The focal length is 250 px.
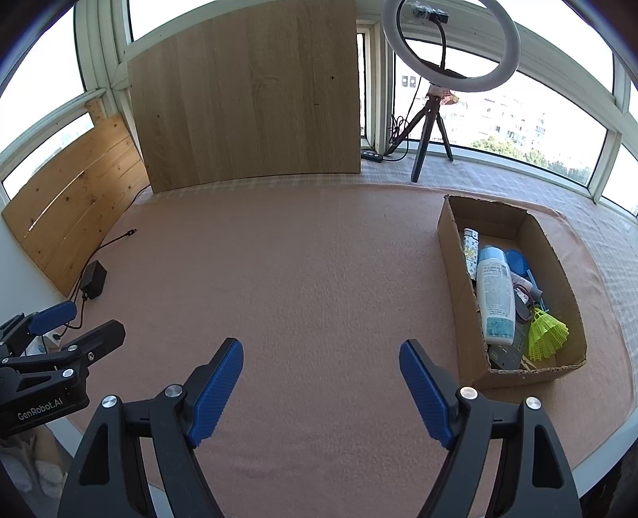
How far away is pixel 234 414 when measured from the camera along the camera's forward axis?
21.6cm

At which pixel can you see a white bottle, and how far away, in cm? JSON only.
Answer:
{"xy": [494, 295], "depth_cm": 20.9}

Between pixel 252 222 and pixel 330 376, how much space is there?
0.284 metres

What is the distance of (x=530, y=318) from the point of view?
0.687 ft

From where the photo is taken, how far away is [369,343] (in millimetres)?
257

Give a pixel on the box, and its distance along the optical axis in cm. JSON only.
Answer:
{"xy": [459, 275], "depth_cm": 25.3}

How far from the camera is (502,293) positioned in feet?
0.677

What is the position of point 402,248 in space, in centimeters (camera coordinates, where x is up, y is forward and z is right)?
(4.1, 33.9, 11.8)

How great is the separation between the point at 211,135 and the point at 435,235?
498 mm

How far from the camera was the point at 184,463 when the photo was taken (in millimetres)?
42

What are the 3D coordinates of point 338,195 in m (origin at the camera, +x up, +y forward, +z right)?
(0.149, 0.433, 0.033)

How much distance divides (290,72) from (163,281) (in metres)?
0.444

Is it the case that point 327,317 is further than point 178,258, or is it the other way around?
point 178,258

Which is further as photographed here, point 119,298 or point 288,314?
point 119,298

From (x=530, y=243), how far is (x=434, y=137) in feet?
1.340

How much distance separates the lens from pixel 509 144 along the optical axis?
484 millimetres

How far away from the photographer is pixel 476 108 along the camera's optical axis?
44.2cm

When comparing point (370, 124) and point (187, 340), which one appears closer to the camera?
point (187, 340)

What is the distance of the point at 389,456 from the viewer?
0.180 metres
